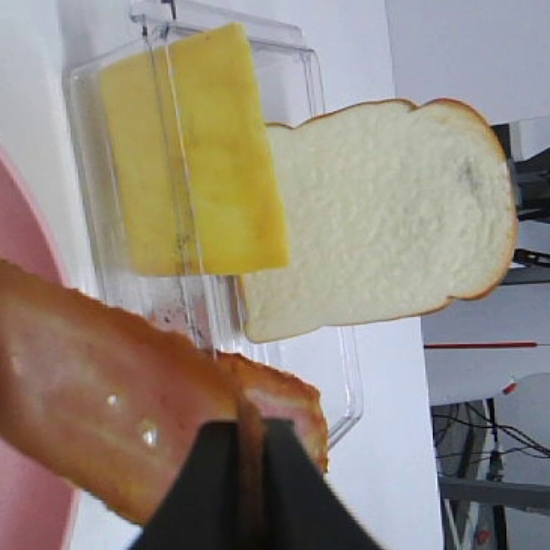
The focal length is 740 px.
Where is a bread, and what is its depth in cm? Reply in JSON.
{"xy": [397, 190], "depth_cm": 34.5}
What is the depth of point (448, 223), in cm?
34.4
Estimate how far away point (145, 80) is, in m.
0.261
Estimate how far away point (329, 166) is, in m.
0.348
